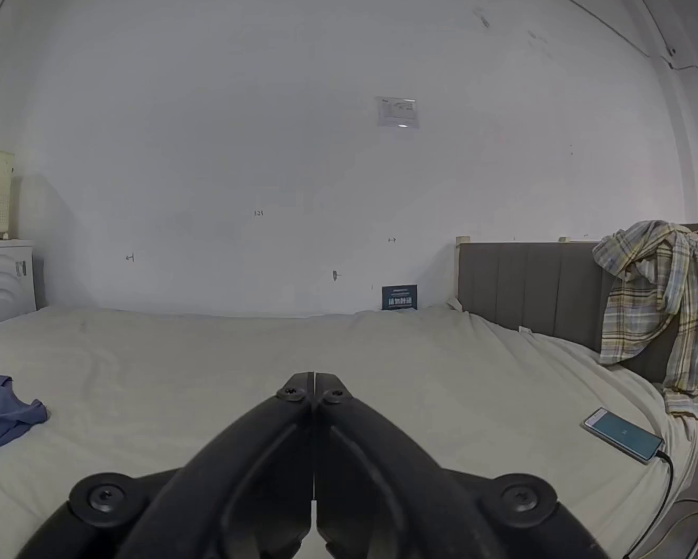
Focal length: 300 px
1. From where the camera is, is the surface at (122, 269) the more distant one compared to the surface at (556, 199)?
no
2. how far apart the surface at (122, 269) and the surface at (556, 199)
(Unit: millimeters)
Around 2438 millimetres, point to point.
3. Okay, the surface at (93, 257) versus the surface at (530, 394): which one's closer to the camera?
The closer one is the surface at (530, 394).
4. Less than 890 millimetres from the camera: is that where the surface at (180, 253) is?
no
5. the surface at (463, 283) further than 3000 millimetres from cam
no
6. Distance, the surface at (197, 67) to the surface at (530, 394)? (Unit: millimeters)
I get 1792 millimetres.
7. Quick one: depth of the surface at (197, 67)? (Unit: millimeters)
Looks like 1090 millimetres.
